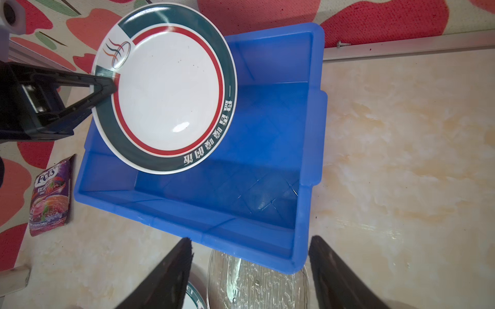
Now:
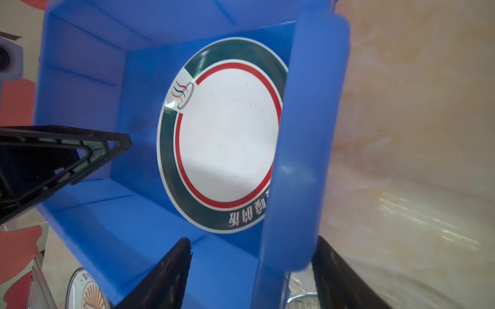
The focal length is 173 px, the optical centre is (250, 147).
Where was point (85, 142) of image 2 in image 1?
moved
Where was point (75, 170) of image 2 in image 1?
moved
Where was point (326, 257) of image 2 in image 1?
on the gripper
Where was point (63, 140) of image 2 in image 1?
moved
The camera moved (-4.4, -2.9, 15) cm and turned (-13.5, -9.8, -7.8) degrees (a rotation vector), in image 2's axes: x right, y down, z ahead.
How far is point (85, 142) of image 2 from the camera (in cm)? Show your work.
Same point in image 1: it moved, so can't triangulate
Depth by eye ≈ 15.3 cm
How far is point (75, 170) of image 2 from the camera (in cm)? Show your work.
Same point in image 1: it moved, so can't triangulate
Depth by eye ≈ 15.7 cm
